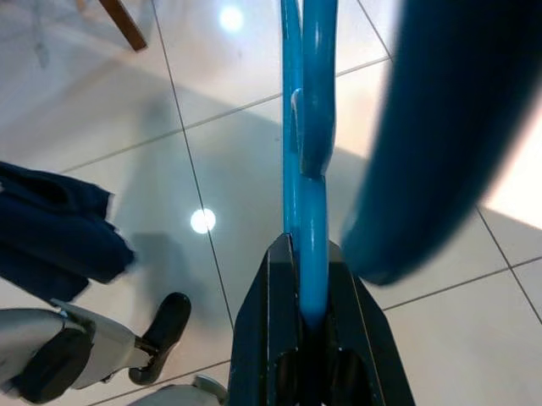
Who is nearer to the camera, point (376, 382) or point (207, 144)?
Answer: point (376, 382)
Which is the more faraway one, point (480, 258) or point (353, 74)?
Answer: point (353, 74)
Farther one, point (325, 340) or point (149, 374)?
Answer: point (149, 374)
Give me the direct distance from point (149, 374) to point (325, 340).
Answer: 743 millimeters
